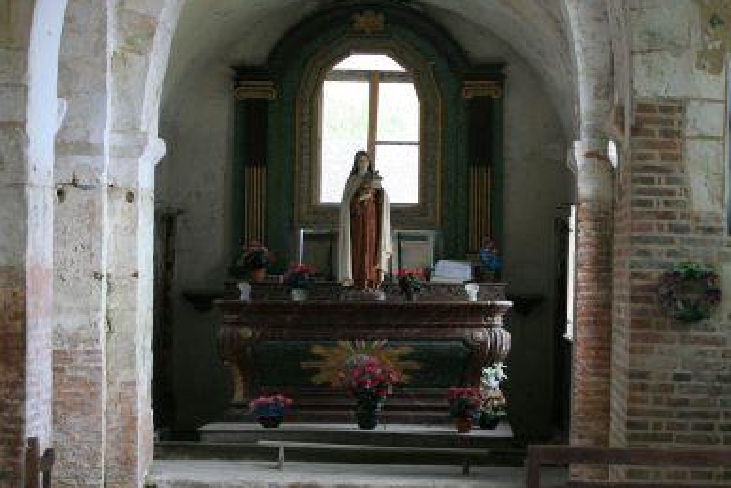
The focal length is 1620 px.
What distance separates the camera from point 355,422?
55.4 feet

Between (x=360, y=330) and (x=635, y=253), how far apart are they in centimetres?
816

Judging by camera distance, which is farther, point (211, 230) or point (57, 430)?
point (211, 230)

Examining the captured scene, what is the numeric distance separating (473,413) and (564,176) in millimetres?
5070

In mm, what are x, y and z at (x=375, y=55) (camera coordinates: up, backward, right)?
(2377, -20456, 130)

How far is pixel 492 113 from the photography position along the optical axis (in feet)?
66.3

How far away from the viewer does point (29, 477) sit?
719 cm

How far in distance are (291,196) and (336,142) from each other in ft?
3.00

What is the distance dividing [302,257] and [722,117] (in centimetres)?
1095

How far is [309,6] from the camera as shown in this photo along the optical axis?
20157 millimetres

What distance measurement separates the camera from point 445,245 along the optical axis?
65.8ft

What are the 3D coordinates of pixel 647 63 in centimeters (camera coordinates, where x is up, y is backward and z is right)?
(104, -937, 162)

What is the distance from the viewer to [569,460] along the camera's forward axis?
7855 millimetres

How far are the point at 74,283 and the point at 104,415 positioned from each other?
112 centimetres

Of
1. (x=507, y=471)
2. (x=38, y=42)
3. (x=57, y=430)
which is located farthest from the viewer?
(x=507, y=471)

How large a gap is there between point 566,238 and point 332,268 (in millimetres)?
2863

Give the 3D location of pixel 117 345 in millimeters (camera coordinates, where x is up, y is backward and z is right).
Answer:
(-841, -13370, -2049)

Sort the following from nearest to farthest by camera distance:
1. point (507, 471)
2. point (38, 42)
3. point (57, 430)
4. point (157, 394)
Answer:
point (38, 42) → point (57, 430) → point (507, 471) → point (157, 394)

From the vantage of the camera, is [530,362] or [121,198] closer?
[121,198]

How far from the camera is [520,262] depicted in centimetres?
2025

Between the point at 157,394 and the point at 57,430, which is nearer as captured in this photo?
the point at 57,430

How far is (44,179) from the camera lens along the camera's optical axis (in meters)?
9.88

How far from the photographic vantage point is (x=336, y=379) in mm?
17234
